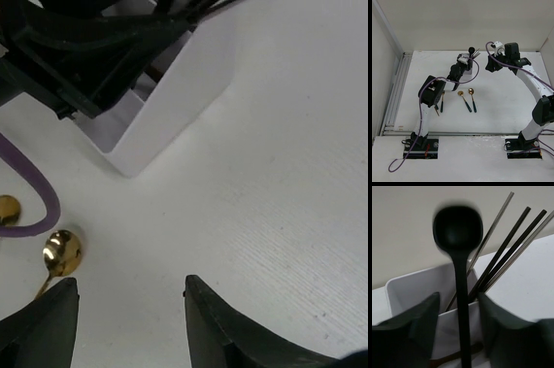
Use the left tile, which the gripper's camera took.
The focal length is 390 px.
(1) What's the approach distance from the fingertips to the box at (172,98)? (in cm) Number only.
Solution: 18.6
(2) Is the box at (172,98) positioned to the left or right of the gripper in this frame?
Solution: right
